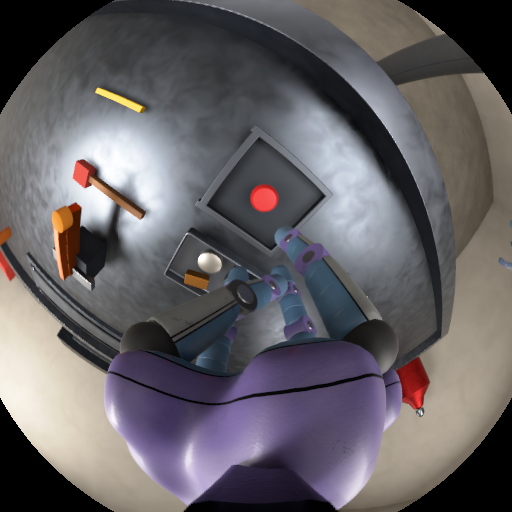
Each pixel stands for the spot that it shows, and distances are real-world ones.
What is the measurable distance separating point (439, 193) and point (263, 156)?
1.294 ft

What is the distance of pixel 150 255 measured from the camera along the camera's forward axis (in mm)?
402

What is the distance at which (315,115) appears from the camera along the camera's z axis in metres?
0.235

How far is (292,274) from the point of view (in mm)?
432

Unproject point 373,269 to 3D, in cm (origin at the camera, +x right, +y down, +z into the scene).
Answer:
(33.6, 3.9, 42.7)

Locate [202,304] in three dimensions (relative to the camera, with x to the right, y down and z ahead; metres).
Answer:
(-0.024, 0.021, 0.074)

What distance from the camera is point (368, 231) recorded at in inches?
14.28

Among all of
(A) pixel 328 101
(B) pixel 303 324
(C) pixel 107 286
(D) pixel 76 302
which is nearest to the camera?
(B) pixel 303 324

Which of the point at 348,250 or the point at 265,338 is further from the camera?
the point at 265,338

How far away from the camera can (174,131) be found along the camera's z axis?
9.80 inches

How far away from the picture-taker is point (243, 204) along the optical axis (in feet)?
1.076

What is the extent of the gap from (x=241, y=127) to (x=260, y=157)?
67 mm

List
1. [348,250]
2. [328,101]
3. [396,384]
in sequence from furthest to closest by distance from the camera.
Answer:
1. [348,250]
2. [328,101]
3. [396,384]

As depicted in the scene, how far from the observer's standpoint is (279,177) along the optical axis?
0.979ft

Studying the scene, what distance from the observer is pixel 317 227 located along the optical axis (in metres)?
0.361

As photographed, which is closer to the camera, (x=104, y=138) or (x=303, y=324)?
(x=303, y=324)

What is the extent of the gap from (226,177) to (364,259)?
390mm

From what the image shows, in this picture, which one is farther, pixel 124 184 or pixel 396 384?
pixel 124 184

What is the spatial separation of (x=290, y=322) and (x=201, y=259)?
0.929ft

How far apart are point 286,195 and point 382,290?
0.460 metres

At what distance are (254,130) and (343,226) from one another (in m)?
0.271

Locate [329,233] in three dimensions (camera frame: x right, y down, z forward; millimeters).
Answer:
(164, -50, 369)

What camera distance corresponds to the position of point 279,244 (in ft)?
0.508
